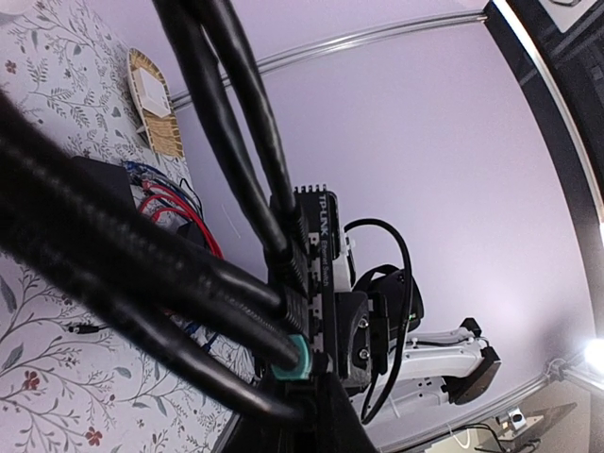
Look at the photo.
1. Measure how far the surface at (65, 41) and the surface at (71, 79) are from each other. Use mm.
Measured in 3D, the distance from the surface at (65, 41) to the surface at (71, 79) is 64 mm.
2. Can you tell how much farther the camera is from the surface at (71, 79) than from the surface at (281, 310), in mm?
The additional distance from the camera to the surface at (71, 79), beyond the surface at (281, 310), is 234 mm.
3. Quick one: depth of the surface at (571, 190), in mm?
The depth at the surface at (571, 190) is 1646 mm.
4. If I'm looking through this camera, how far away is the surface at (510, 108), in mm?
In camera coordinates, the surface at (510, 108) has a depth of 731 mm.
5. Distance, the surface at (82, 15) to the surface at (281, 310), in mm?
The vector from the surface at (82, 15) to the surface at (281, 310) has a length of 554 mm.
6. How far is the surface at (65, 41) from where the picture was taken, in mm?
The surface at (65, 41) has a depth from the camera of 305 mm.
